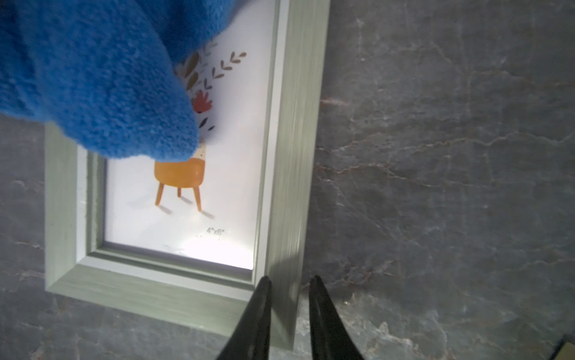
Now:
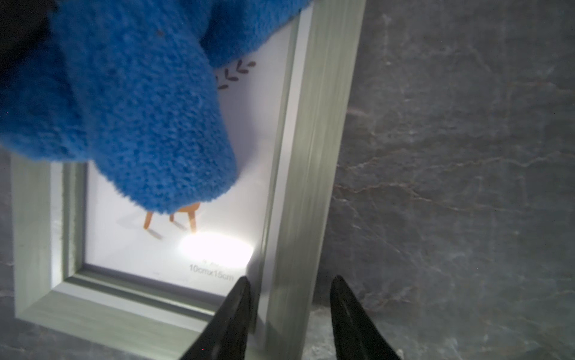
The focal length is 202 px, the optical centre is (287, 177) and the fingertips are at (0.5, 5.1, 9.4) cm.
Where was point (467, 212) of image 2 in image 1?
[439, 188]
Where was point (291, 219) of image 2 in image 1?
[279, 199]
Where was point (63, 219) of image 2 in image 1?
[87, 199]
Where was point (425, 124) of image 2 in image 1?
[397, 110]
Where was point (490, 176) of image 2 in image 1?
[457, 155]
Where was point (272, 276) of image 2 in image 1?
[266, 249]
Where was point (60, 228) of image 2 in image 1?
[85, 207]
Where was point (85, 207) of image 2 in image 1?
[105, 190]
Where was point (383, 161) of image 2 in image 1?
[361, 144]
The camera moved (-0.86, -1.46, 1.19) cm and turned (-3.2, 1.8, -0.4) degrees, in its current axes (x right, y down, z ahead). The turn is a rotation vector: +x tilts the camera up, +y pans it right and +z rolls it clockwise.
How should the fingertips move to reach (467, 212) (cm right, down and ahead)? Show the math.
Same point in image 1: (439, 188)
Lens distortion: small
Without the rotation = (439, 188) rotated by (3.2, -1.8, 0.4) degrees = (429, 178)
Parallax in x = 429 - 467 = -38 px
Pixels from centre = 429 - 287 = 142 px
Depth = (focal length * move right - pixels from centre * move ahead) / parallax = (202 * (-0.86) - 142 * 1.19) / (-38) = (-173.72 - 168.98) / (-38) = -342.7 / (-38) = 9.0 cm
Right of the camera = (x - centre x) * depth / focal length = (467 - 287) * 9.0 / 202 = 8.0 cm
Down from the camera = (y - centre y) * depth / focal length = (212 - 177) * 9.0 / 202 = 1.6 cm
Offset = (right, down, depth) - fingertips = (8.0, 1.6, 9.0) - (0.5, 5.1, 9.4) = (7.5, -3.5, -0.4) cm
If I closed now, would that point be between the fingertips? no
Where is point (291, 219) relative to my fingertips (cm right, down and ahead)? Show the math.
Same point in image 1: (279, 199)
Lens distortion: small
Without the rotation = (279, 199) rotated by (3.2, -1.8, 0.4) degrees = (273, 188)
Parallax in y = 188 - 219 = -31 px
Pixels from centre = 188 - 177 = 11 px
Depth = (focal length * move down - pixels from centre * move ahead) / parallax = (202 * (-1.46) - 11 * 1.19) / (-31) = (-294.92 - 13.09) / (-31) = -308.01 / (-31) = 9.9 cm
Right of the camera ~ 0.2 cm
Down from the camera ~ 1.9 cm
Offset = (right, down, depth) - fingertips = (0.2, 1.9, 9.9) - (0.5, 5.1, 9.4) = (-0.3, -3.2, 0.5) cm
If I closed now, would that point be between the fingertips? no
